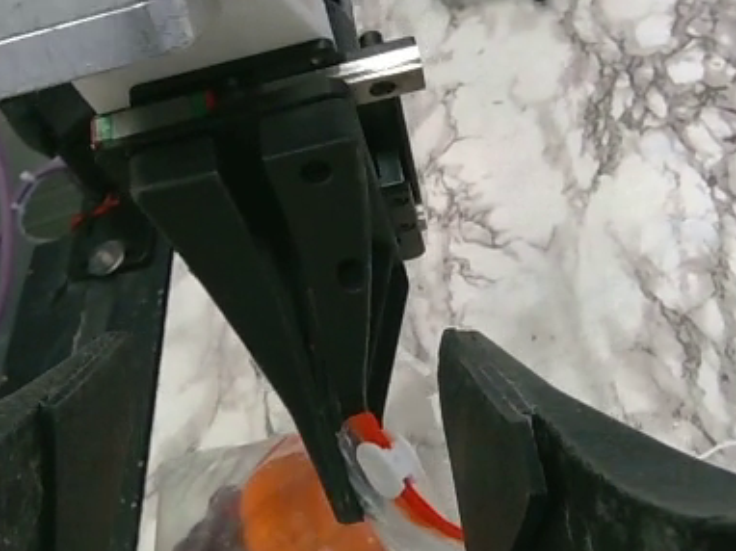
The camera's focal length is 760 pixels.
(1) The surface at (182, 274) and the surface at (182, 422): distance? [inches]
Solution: 4.5 inches
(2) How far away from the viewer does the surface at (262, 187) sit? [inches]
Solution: It's 7.1 inches away.
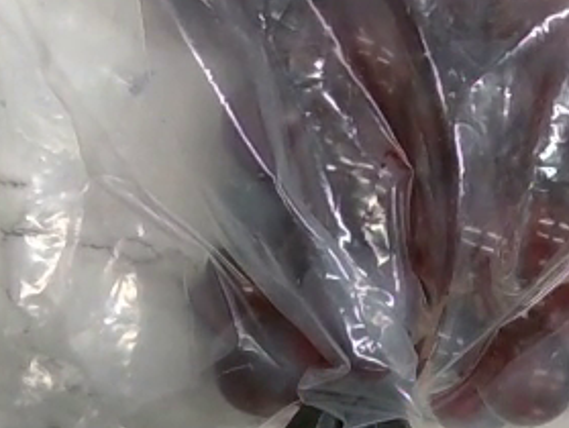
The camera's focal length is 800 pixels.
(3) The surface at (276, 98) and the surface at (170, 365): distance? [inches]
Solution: 2.3 inches
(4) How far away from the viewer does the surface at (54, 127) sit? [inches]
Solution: It's 6.2 inches away.
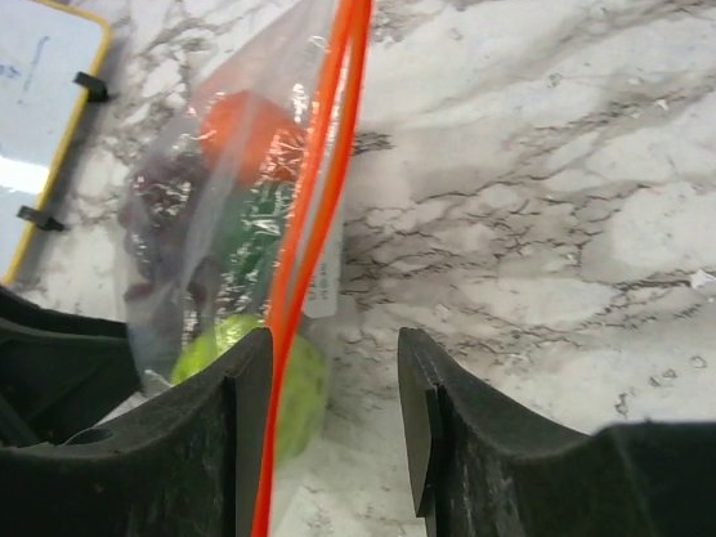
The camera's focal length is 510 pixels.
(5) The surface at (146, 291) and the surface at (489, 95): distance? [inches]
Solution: 9.0 inches
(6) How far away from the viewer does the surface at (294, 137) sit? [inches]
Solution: It's 8.3 inches away.
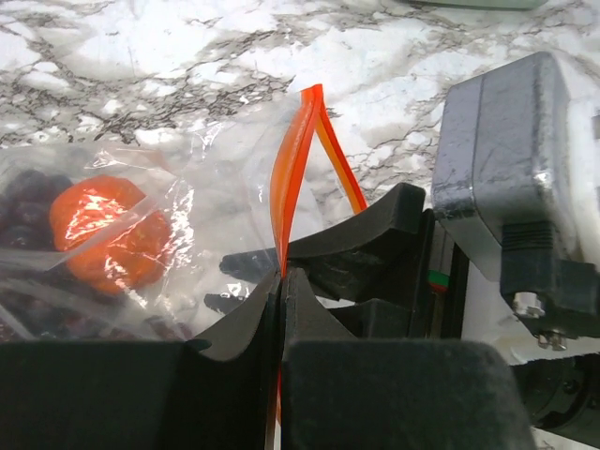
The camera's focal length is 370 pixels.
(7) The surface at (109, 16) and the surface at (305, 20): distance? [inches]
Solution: 7.2 inches
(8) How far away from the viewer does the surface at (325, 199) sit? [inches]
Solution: It's 13.0 inches away.
